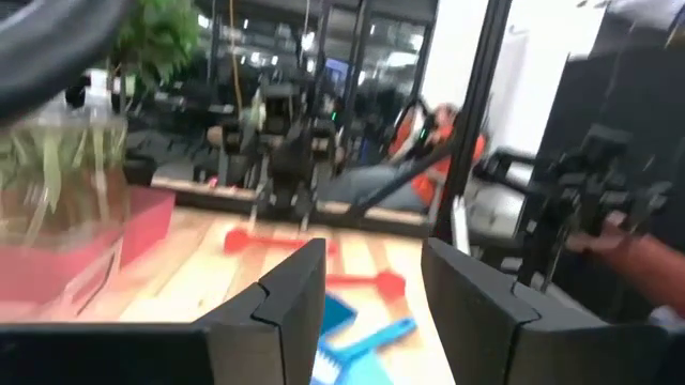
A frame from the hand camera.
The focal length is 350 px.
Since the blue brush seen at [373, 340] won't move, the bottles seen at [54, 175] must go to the right in the image to meet it.
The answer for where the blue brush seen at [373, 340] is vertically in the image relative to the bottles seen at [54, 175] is down.
